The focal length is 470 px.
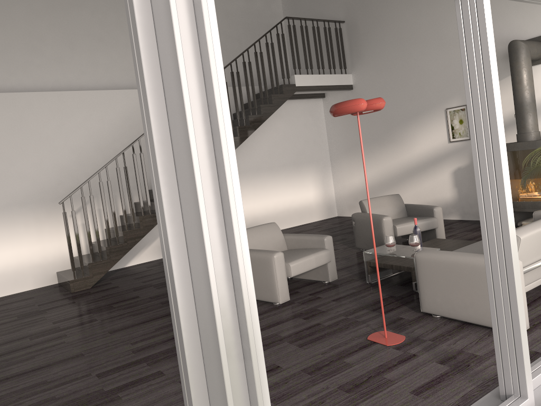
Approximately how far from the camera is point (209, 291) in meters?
1.35

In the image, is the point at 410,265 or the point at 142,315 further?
the point at 142,315

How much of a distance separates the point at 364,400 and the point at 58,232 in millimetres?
6097

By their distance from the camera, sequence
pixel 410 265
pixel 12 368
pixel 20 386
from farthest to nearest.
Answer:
pixel 410 265 > pixel 12 368 > pixel 20 386

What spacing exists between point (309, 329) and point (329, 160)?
697 centimetres

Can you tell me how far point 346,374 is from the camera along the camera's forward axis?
10.0ft

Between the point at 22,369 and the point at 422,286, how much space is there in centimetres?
340

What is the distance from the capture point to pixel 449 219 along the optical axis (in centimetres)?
826

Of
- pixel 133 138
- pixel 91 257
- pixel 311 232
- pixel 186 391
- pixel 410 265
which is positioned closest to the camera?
pixel 186 391

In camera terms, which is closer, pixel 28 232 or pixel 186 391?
pixel 186 391

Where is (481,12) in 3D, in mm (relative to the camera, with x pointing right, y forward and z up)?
(1026, 2282, 838)

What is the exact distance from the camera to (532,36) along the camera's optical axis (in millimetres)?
6698

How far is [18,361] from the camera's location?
4119 mm

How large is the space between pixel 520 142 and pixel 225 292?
240 inches

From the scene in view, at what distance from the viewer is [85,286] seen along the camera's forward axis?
664cm

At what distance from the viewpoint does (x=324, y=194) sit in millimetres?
10468

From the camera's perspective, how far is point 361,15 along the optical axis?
364 inches

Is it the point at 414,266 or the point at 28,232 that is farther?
the point at 28,232

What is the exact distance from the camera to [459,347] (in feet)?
10.5

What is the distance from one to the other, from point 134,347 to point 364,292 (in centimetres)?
225

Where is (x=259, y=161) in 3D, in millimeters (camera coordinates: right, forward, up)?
(-231, 9532, 475)

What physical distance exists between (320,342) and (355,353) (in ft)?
1.17

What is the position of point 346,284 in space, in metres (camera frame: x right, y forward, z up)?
(0.83, 5.12, -1.09)
